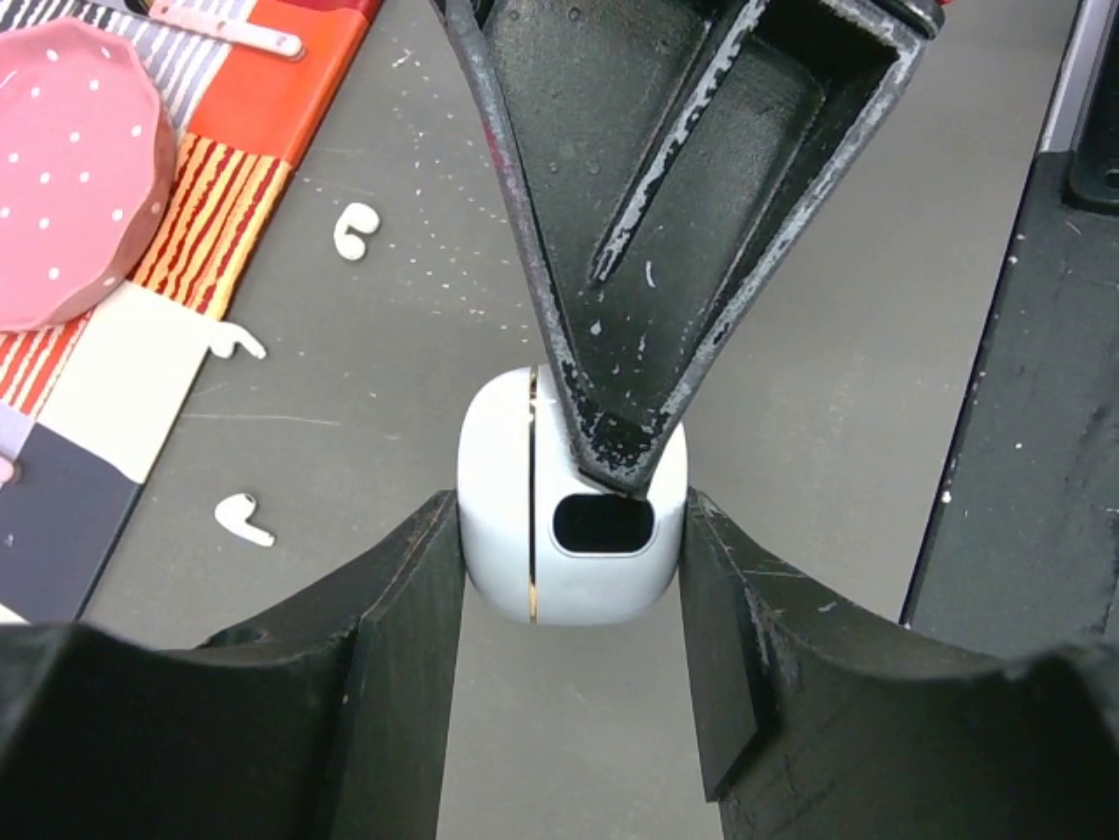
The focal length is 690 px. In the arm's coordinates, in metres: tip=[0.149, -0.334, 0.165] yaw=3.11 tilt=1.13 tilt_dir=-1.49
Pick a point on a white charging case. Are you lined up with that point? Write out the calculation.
White charging case: at (562, 550)
Where the gripper would land if it went straight down: (572, 508)
Offset right in the image ≈ 0.003 m
Offset up in the image ≈ -0.010 m
Image right, in the arm's axes = (cos(yaw), sin(yaw)) = (cos(3.11), sin(3.11)) = (-1.000, 0.032)
Image up, in the arm's axes = (-sin(yaw), cos(yaw)) = (-0.032, -1.000)
Move = offset right · image right + offset up · image up = 0.003 · (-1.000, 0.032) + (-0.010) · (-0.032, -1.000) = (-0.003, 0.010) m
Goal = tip + move = (0.149, -0.334) + (-0.003, 0.010) = (0.146, -0.324) m
Length of the move = √((-0.003)² + 0.010²) = 0.010 m
Lined up (within 0.02 m)? 0.010 < 0.02, so yes
